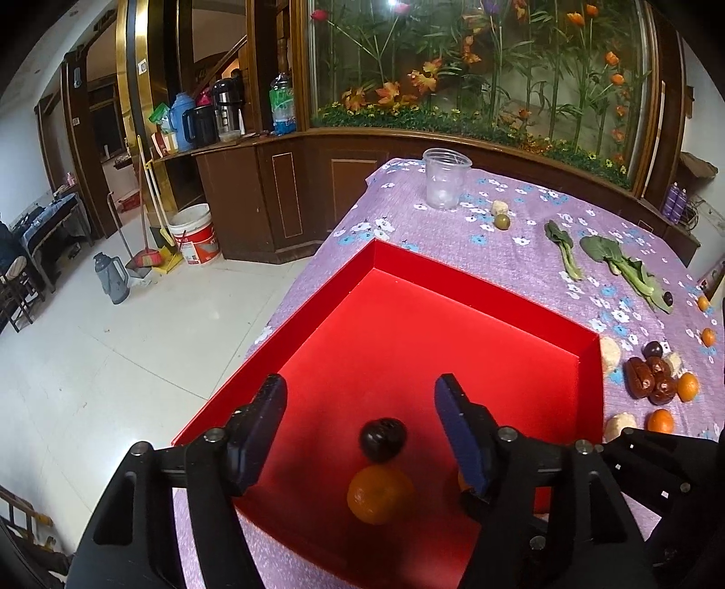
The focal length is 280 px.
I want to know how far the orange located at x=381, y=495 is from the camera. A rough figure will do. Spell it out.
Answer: eleven centimetres
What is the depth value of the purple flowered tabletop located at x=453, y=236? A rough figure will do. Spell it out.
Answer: thirty-five centimetres
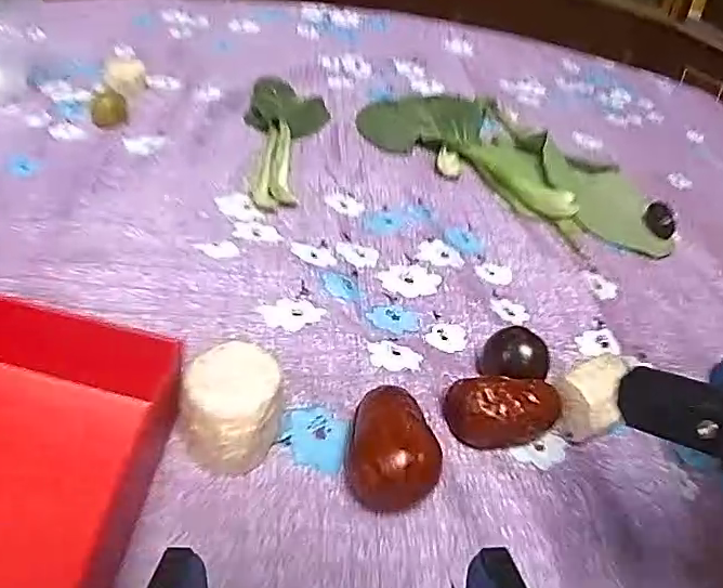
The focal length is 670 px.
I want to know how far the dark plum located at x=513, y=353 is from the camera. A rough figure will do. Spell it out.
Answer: twenty-six centimetres
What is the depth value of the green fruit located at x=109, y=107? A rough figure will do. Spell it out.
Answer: thirty-eight centimetres
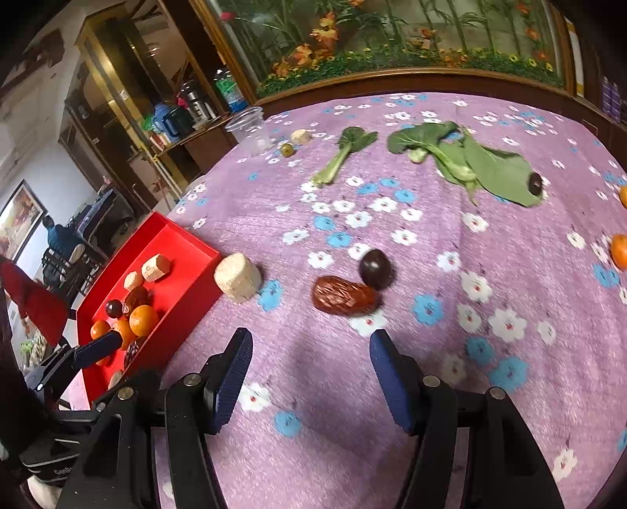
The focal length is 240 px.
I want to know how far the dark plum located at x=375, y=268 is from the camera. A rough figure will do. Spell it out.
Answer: fifteen centimetres
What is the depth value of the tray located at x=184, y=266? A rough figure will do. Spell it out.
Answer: twenty-seven centimetres
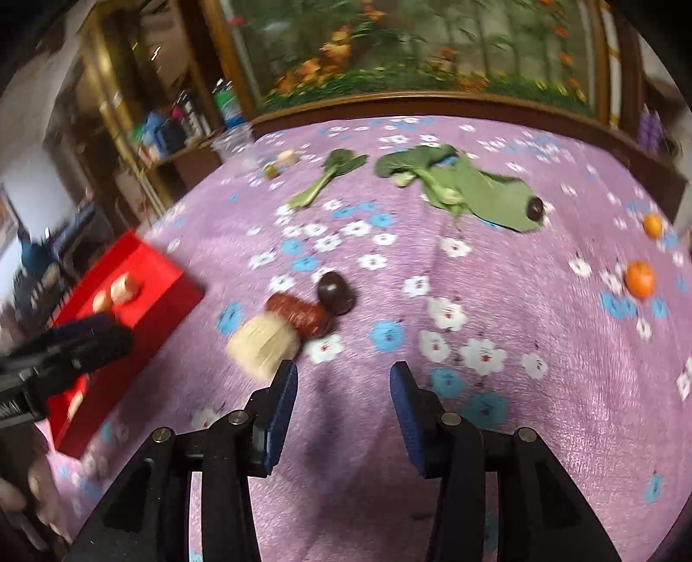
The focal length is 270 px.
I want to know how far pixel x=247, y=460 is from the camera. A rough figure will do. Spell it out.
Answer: six centimetres
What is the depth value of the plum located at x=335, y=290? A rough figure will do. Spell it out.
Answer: seventeen centimetres
